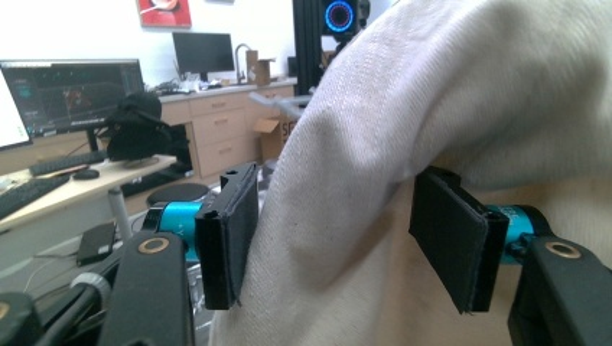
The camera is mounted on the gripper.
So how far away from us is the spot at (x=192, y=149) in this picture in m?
Approx. 2.78 m
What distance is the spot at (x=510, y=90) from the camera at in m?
Approx. 0.11 m
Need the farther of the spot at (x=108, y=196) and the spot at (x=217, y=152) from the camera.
The spot at (x=217, y=152)
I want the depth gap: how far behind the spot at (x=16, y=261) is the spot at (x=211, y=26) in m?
Approx. 1.88 m
